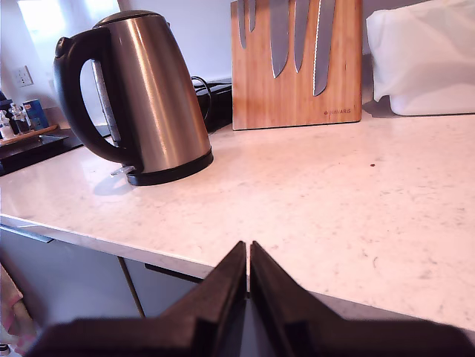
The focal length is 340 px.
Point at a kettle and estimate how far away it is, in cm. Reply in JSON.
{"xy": [151, 94], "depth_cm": 48.5}
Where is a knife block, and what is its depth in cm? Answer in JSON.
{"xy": [256, 89], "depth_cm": 73.7}
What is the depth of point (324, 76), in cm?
65.2
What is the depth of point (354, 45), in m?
0.616
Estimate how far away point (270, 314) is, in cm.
8.5
